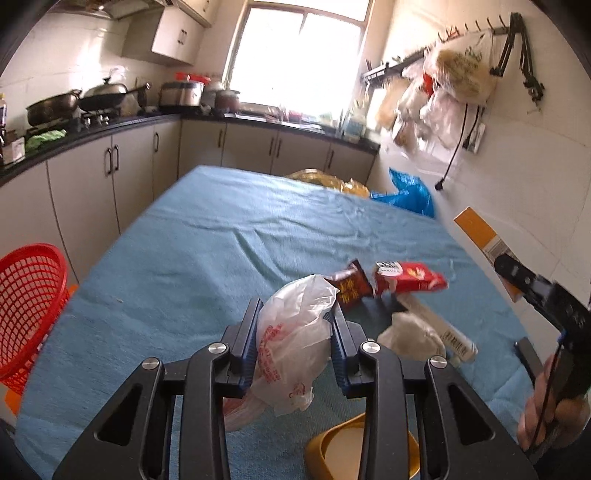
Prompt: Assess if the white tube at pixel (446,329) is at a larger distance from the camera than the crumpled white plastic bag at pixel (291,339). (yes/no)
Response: Yes.

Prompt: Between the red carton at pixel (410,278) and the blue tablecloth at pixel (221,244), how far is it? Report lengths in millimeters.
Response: 221

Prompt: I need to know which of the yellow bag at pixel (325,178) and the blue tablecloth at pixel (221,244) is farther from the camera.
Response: yellow bag

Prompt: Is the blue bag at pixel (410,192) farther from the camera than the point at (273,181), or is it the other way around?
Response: blue bag at pixel (410,192)

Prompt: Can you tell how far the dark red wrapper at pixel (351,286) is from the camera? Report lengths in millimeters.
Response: 220

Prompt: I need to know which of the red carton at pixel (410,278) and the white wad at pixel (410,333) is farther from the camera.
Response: red carton

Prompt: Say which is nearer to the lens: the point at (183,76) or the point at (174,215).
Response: point at (174,215)

